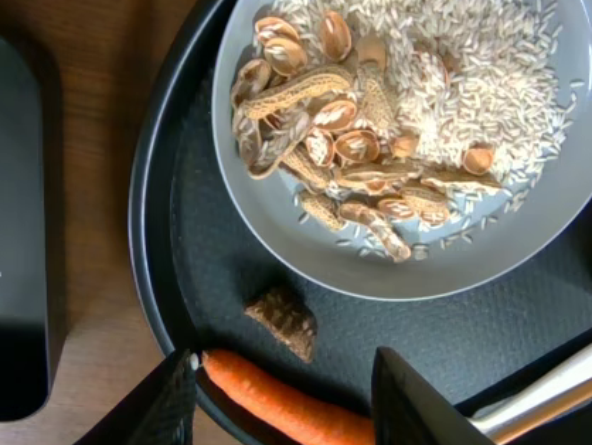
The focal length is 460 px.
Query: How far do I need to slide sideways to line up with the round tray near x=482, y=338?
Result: 11.7 centimeters to the right, approximately.
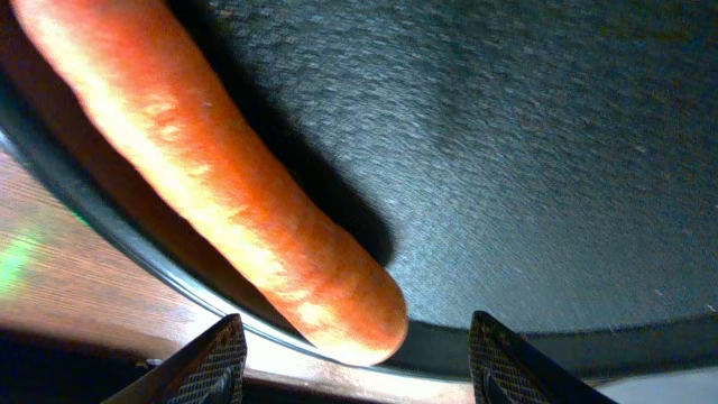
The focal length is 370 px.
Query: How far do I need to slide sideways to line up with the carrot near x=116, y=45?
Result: 4.3 centimeters to the left, approximately.
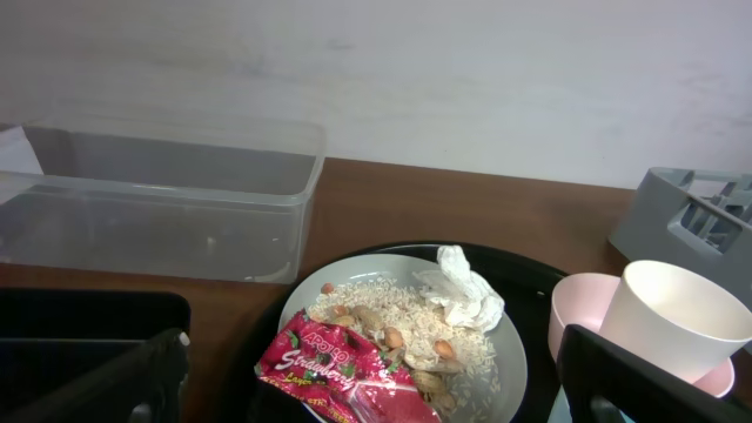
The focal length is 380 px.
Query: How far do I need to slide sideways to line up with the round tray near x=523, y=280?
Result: 15.1 centimeters to the right, approximately.
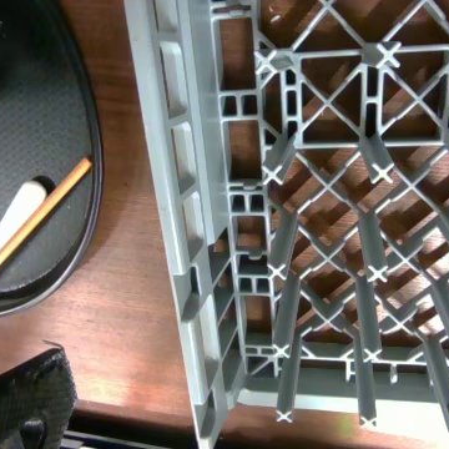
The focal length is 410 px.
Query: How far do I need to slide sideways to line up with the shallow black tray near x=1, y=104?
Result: 20.1 centimeters to the left, approximately.
